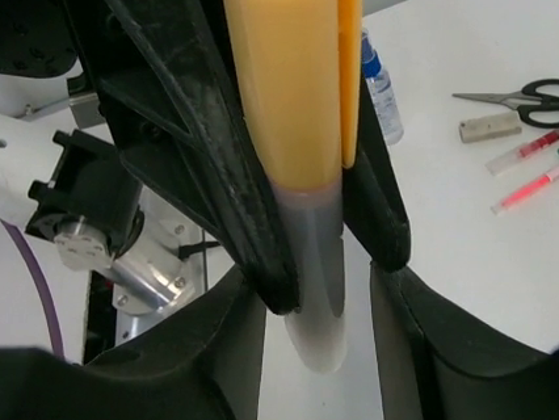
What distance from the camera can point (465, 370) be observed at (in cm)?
6.1

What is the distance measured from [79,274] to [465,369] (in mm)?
539

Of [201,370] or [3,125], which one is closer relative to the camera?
[201,370]

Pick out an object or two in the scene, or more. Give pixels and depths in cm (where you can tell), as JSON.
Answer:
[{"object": "blue-capped bottle", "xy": [379, 92]}, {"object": "small eraser", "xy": [491, 129], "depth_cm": 45.5}]

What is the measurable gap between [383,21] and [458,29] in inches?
3.69

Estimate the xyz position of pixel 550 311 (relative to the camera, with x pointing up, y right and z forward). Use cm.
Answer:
(-7.5, 19.9, 36.5)

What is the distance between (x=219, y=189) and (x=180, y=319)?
25 mm

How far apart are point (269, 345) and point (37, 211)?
0.669 ft

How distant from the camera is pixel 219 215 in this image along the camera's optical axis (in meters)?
0.11

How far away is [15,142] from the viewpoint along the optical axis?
14.42 inches

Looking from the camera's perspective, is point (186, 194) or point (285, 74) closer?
point (285, 74)

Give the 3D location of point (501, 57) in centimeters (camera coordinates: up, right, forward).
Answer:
(15.8, 22.9, 50.6)

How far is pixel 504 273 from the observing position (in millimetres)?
393

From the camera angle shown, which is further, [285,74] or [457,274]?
[457,274]

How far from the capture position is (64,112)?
2.371ft

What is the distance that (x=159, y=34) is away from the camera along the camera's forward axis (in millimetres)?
98

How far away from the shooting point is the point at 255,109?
8.4 centimetres

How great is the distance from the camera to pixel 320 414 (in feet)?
1.28
